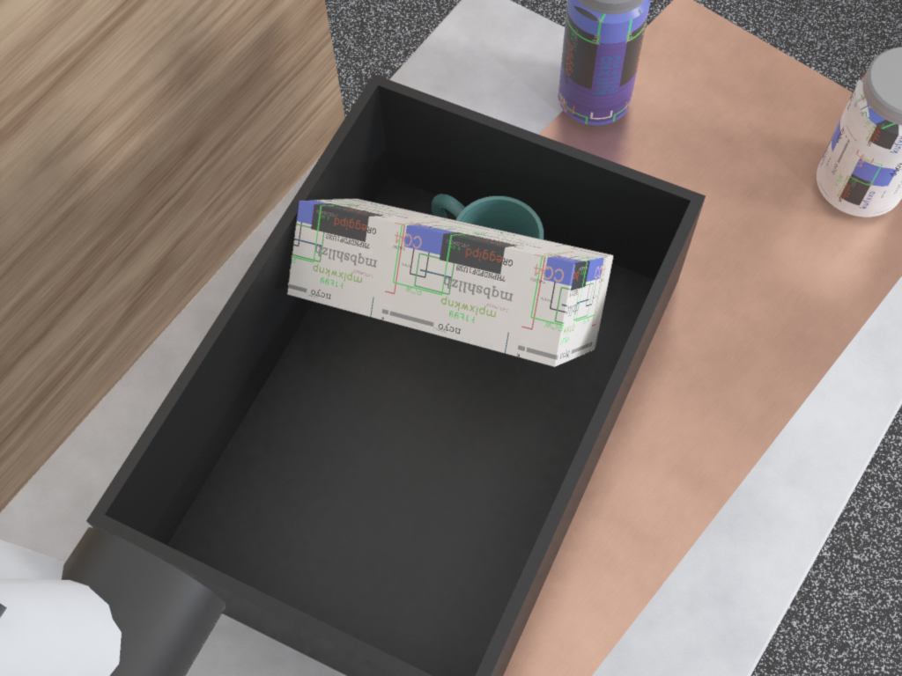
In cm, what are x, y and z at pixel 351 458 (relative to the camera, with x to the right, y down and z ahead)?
(-7.3, 8.8, 81.0)

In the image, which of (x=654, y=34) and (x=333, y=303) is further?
(x=654, y=34)

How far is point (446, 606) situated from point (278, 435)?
17.8 centimetres

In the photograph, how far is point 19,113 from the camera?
911 millimetres

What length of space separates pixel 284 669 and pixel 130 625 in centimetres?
33.9

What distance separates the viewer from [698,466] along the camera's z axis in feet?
2.639

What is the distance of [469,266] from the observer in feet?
2.334

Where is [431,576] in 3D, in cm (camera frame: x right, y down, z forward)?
(-1.4, 16.6, 76.9)

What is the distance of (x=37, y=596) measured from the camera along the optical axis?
40.1cm

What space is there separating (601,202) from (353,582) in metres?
0.327

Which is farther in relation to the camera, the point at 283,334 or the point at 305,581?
the point at 283,334

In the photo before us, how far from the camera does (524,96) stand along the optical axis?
0.961 meters

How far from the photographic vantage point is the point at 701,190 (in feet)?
2.992

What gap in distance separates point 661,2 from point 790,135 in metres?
1.168

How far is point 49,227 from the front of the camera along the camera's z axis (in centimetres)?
101.9

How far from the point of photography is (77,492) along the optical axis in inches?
31.73

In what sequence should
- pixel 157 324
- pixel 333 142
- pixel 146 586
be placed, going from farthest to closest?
pixel 157 324, pixel 333 142, pixel 146 586
